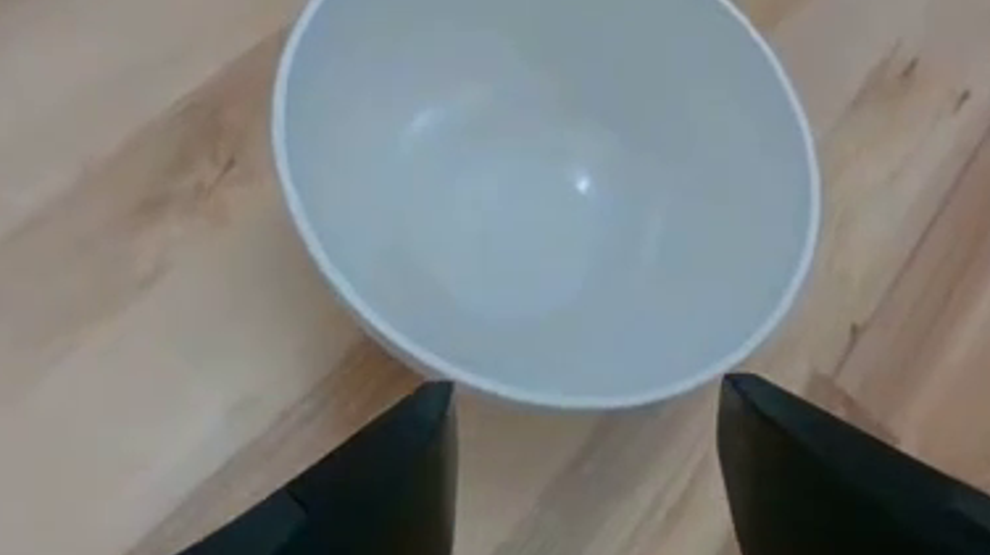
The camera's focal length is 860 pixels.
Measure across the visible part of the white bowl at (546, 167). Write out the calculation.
Real size ≈ 14.9 cm
Edge pixels: (279, 72), (811, 249)
Size in the image = √((811 − 279)² + (249 − 72)²) = 561 px
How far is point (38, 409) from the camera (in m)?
0.240
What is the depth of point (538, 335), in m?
0.274
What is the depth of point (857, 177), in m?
0.340
